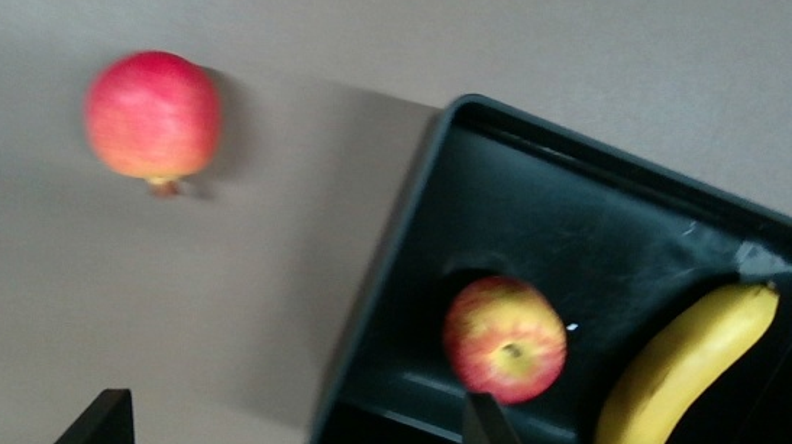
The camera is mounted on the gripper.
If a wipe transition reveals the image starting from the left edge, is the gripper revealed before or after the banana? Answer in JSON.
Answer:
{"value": "before"}
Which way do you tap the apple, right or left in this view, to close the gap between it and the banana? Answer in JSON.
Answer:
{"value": "right"}
